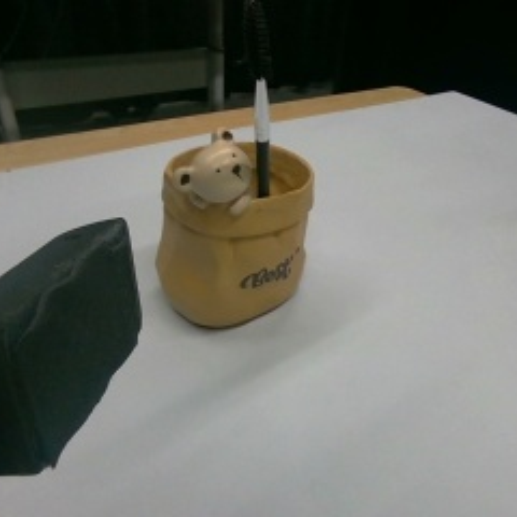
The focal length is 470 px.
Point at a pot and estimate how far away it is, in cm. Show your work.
Position in the image: (233, 253)
Endpoints: (165, 229), (302, 242)
Size in the image = sqrt((302 - 165)^2 + (242 - 229)^2) = 138 px
True size ≈ 7.1 cm
Distance from the camera = focal length * true size / size in the image = 470 * 7.1 / 138 = 24.2 cm
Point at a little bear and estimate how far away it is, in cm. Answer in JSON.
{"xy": [216, 179], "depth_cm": 19.7}
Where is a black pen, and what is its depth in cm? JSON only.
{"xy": [261, 134], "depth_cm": 21.1}
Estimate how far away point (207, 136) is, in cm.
46.7
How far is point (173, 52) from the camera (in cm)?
174.9
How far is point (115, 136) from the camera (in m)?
0.48
